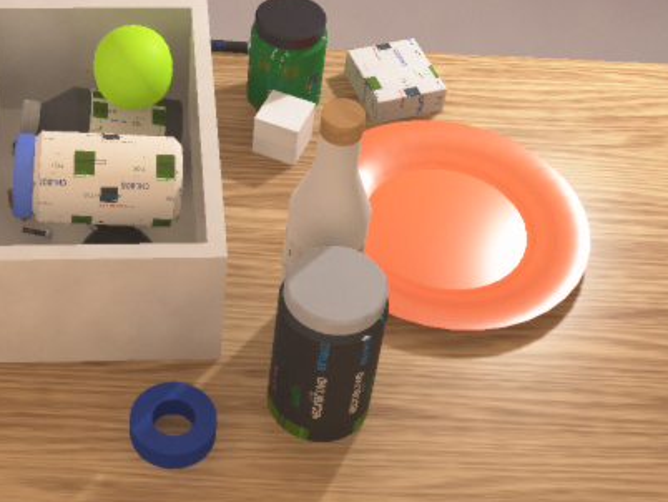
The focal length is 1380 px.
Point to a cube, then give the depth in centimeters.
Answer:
(283, 127), 119.8 centimeters

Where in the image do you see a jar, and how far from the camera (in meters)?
(326, 343), 0.940 meters

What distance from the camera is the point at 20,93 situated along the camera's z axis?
4.008 feet

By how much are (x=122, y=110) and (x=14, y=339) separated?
0.746 feet

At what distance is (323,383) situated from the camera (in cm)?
97.3

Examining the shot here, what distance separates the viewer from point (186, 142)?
1.228 metres

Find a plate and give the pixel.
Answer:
(469, 225)

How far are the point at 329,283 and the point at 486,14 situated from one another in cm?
186.4

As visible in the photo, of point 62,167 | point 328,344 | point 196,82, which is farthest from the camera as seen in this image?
point 196,82

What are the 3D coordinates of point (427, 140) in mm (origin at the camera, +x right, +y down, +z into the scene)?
(84, -100, 1248)

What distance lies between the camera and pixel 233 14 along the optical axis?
2650 mm

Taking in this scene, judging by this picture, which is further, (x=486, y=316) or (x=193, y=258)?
(x=486, y=316)

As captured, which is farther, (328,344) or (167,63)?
(167,63)

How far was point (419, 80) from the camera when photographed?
1.277m

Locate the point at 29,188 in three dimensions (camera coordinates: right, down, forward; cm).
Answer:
(-23.0, -4.7, 102.2)

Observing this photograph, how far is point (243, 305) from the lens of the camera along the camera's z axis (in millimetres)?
1114

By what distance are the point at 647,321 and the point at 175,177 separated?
1.327 feet

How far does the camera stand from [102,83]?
1110 mm

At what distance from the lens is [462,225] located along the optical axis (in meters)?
1.193

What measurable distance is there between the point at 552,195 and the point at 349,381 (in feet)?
1.081
